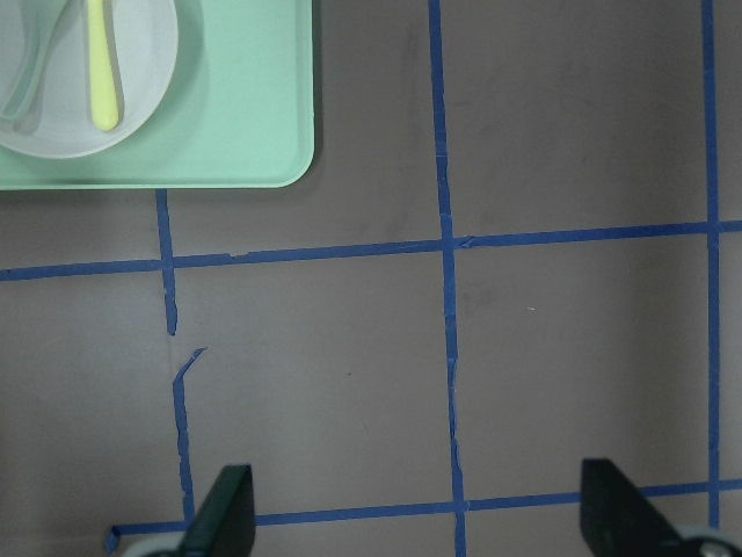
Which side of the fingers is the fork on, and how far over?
Left by 9.4 inches
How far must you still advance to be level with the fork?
12.0 inches
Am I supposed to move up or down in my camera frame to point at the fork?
Up
